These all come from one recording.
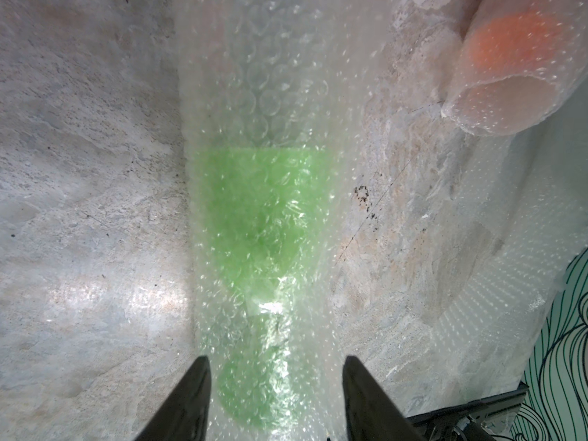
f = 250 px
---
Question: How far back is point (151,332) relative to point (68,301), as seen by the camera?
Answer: 3.0cm

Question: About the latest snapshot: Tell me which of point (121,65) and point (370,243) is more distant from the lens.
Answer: Point (370,243)

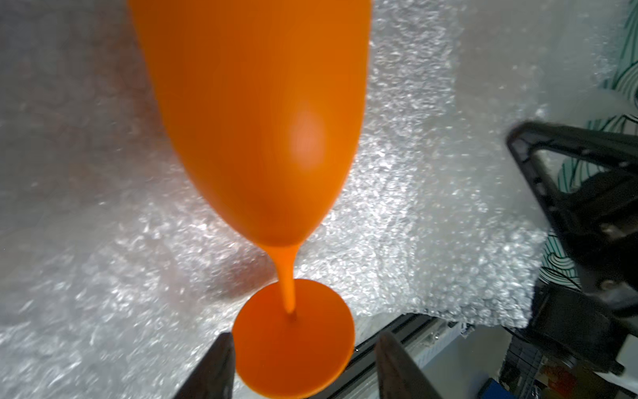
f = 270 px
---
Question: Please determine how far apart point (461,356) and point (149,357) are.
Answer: 54.0cm

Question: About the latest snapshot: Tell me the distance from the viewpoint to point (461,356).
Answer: 51.4cm

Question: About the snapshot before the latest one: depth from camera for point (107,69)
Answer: 13.8cm

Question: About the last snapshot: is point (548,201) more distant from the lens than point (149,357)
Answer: Yes

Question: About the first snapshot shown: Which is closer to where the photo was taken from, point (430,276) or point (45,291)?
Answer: Point (45,291)

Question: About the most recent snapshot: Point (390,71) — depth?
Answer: 18.8cm

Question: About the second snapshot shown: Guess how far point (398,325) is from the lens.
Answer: 32.5cm

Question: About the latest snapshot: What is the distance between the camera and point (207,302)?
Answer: 16.7cm

